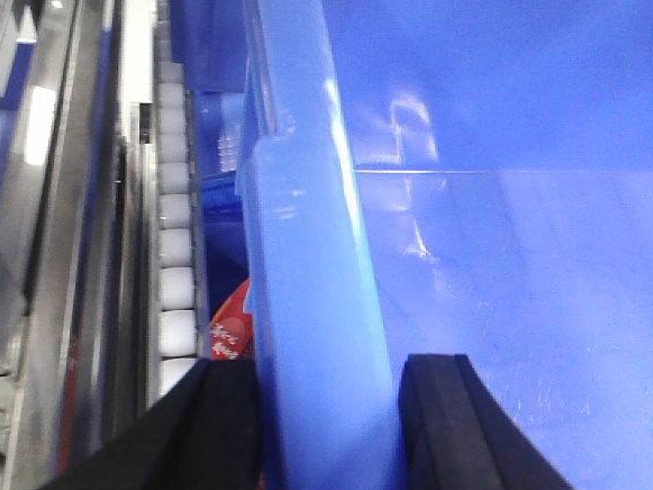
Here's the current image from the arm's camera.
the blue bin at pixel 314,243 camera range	103 mm
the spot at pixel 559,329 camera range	313 mm
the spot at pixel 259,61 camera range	125 mm
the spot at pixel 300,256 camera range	102 mm
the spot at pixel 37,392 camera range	334 mm
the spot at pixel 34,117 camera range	459 mm
